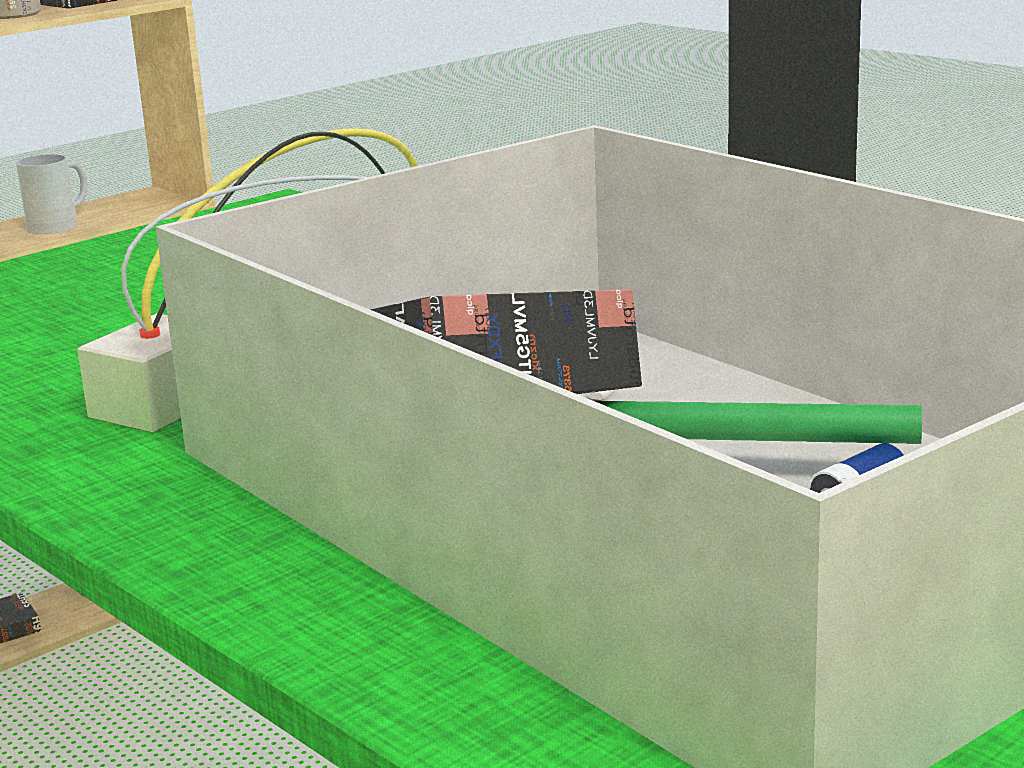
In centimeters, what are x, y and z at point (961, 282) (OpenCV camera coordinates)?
(29.9, -6.7, 108.1)

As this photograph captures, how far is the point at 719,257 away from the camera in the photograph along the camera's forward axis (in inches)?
49.56

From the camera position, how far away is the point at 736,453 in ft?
3.690

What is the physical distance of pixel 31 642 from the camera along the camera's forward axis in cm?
236.4

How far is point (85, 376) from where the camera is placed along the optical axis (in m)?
1.233

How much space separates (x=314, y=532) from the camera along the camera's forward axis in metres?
1.049

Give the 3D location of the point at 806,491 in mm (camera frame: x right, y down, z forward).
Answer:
(124, 45, 683)

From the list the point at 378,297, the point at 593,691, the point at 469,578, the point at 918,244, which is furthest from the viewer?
the point at 378,297

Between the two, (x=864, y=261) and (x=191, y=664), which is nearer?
(x=191, y=664)

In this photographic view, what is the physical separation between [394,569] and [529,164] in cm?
44.2

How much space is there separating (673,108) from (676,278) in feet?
14.283

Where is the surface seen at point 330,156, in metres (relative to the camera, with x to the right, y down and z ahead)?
(-0.574, -0.719, 5.139)

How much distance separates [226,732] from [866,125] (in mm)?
3628

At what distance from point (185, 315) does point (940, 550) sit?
22.73 inches

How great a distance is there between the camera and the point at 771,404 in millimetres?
1067

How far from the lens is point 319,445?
1.012 metres

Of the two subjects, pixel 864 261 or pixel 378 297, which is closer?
pixel 864 261

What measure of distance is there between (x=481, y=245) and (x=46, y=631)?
136.6 centimetres

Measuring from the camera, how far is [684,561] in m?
0.755

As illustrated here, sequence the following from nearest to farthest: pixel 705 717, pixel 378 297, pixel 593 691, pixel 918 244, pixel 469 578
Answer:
pixel 705 717
pixel 593 691
pixel 469 578
pixel 918 244
pixel 378 297

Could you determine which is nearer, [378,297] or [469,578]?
[469,578]

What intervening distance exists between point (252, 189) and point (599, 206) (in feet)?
11.704

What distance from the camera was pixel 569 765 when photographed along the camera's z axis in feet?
2.619
